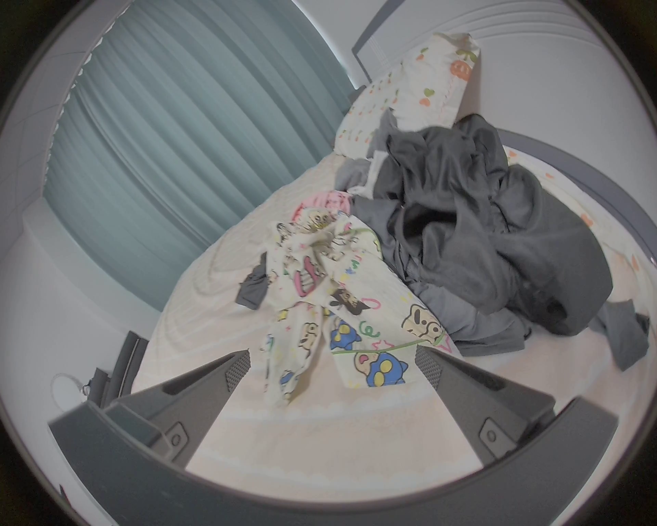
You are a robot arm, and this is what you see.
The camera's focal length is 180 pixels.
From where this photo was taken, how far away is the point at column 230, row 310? 40.8 cm
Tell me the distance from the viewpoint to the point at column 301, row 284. 21.3 cm
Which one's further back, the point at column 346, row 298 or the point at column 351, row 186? The point at column 351, row 186
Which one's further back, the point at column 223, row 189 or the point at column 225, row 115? The point at column 223, row 189
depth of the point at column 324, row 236 24.0 cm
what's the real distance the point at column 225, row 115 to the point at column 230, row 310 128.2 cm
